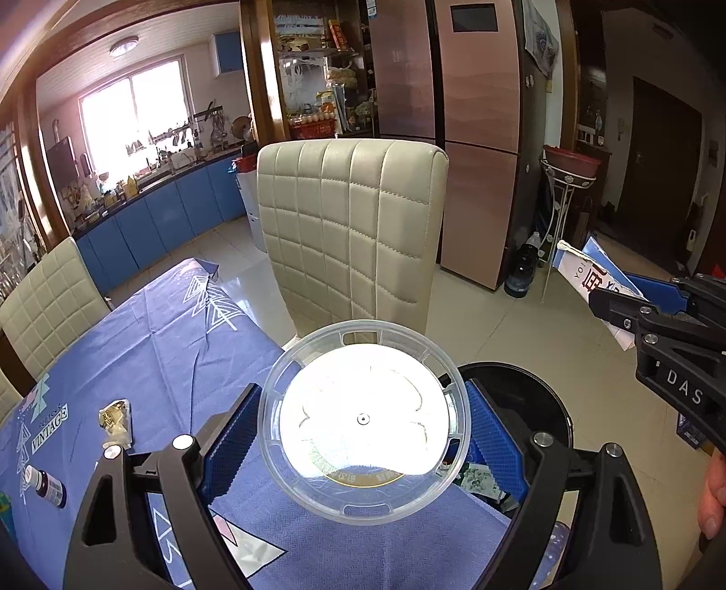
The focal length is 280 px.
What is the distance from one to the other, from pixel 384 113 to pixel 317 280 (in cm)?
132.3

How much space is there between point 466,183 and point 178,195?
2682mm

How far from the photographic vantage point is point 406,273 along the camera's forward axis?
332 millimetres

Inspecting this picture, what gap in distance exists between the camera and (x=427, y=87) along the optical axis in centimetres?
102.2

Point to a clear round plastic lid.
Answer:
(363,422)

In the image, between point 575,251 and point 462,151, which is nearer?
point 575,251

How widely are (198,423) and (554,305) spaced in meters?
1.716

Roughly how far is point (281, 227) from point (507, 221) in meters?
1.118

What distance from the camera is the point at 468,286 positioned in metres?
1.546

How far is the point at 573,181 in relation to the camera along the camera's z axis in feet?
3.178

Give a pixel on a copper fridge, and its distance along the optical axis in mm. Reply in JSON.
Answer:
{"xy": [476, 136], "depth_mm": 1029}

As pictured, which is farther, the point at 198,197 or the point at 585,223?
the point at 198,197

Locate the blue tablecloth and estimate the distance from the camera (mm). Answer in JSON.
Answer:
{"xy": [159, 345], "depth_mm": 345}

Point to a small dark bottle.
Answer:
(46, 485)

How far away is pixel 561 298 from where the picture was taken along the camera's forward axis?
139.3 cm

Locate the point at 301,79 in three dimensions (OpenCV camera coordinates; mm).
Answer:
(-433, -1624, 1451)

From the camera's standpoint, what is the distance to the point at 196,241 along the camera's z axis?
101.80 inches

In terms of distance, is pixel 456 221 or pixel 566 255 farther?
pixel 456 221

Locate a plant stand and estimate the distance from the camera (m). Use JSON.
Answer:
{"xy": [563, 191], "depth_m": 1.140}

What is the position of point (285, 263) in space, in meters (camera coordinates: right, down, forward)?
(-0.160, -0.093, 0.558)

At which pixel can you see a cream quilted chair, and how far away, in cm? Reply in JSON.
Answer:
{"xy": [350, 227], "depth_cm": 38.2}

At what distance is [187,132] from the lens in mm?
2274

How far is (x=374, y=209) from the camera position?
0.326 metres
